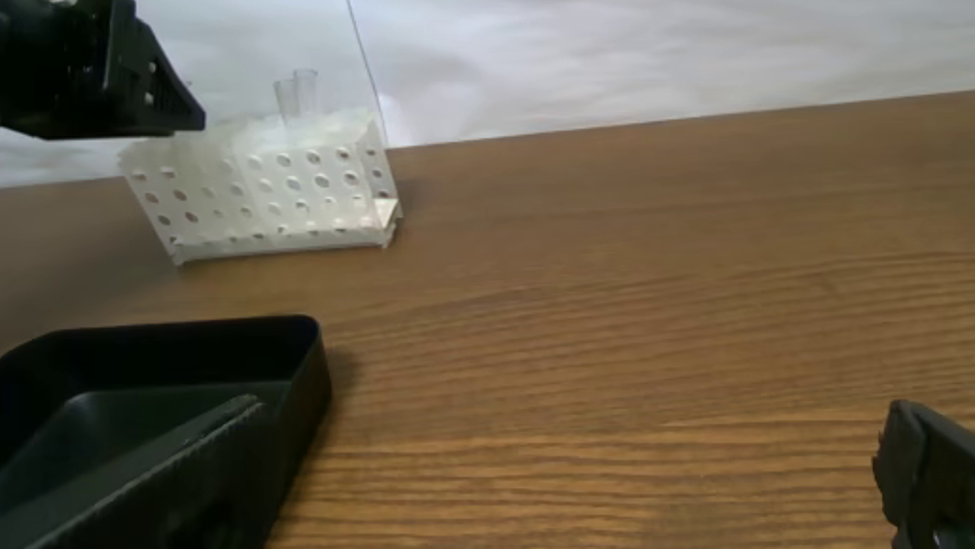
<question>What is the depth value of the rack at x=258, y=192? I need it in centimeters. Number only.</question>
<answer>45.6</answer>
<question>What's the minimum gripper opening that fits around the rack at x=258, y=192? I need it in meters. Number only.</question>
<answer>0.100</answer>
